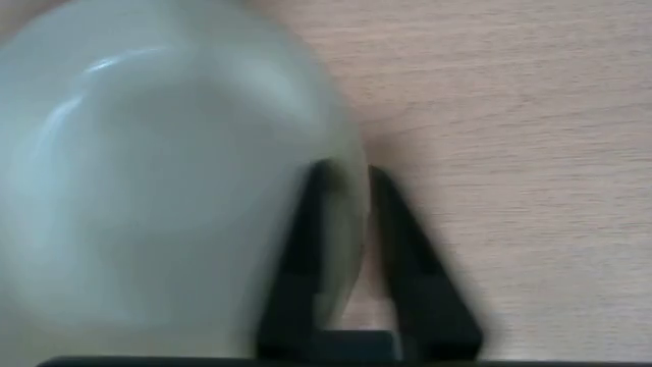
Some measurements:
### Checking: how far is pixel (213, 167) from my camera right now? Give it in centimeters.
~13.1 centimeters

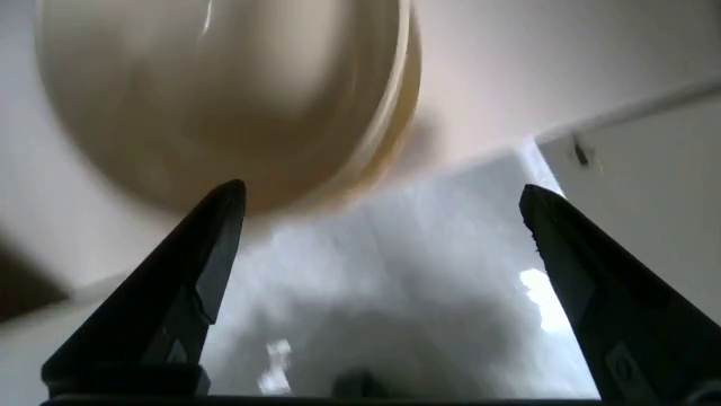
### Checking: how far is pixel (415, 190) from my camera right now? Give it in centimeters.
~61.6 centimeters

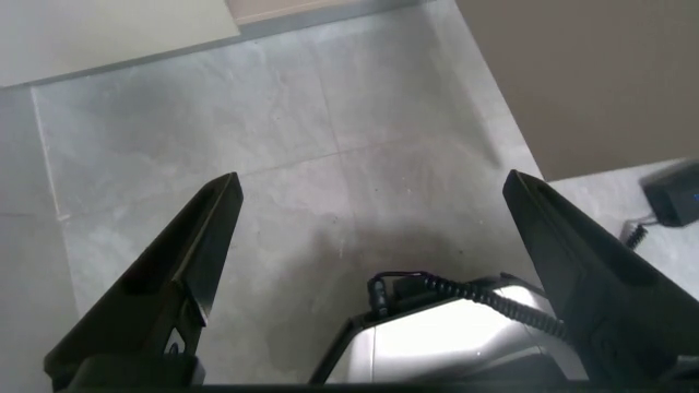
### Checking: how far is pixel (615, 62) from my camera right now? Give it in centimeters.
~38.8 centimeters

